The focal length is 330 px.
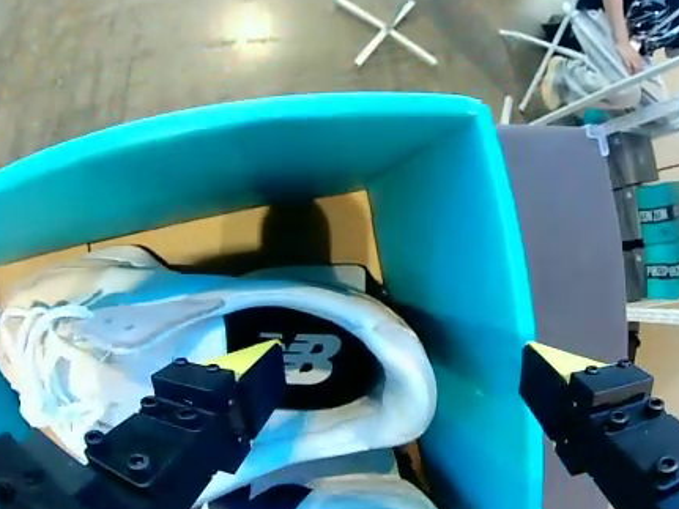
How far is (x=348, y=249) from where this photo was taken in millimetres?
228

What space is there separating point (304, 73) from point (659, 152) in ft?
6.01

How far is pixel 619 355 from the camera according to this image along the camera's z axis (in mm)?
303

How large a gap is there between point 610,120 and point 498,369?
1360 mm

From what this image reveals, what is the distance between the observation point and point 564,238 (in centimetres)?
28.2

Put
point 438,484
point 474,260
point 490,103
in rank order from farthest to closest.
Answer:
1. point 490,103
2. point 438,484
3. point 474,260

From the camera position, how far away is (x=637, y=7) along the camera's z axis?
0.53 meters

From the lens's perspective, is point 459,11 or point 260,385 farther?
point 459,11

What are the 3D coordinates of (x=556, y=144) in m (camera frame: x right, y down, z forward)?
(0.229, -0.117, 0.285)

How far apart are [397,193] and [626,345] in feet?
1.31

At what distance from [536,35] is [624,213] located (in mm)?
1086

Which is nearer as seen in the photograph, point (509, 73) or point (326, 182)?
point (326, 182)

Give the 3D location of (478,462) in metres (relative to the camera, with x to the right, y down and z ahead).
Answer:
(0.069, 0.118, 0.146)

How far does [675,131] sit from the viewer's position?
785mm

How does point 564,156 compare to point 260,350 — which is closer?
point 260,350

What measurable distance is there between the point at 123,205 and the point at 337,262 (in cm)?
14.2

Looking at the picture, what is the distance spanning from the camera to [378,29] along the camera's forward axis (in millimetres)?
1066

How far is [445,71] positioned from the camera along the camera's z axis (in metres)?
1.11

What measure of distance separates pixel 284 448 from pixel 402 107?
0.457 ft

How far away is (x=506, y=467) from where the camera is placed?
0.12 m

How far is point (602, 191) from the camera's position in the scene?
0.30m

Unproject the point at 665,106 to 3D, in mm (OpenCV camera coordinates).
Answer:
(1074, -491, 619)

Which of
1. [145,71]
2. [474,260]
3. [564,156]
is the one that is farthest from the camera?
[145,71]
